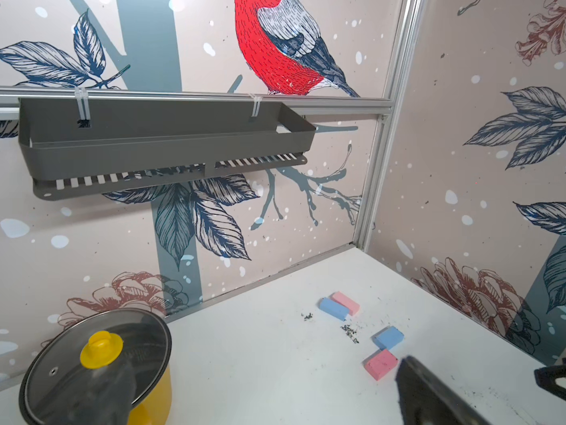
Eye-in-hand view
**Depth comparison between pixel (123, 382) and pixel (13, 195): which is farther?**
Pixel (13, 195) is further.

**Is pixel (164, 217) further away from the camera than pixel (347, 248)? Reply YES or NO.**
NO

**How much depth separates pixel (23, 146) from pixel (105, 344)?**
I'd say 3.2 inches.

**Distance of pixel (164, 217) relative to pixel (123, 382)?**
I get 19.1 inches.

